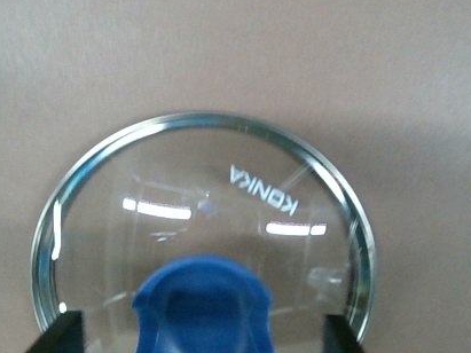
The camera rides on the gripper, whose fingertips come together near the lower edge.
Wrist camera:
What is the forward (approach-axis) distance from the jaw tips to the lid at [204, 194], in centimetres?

6.2 centimeters

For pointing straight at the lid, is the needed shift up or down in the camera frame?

up

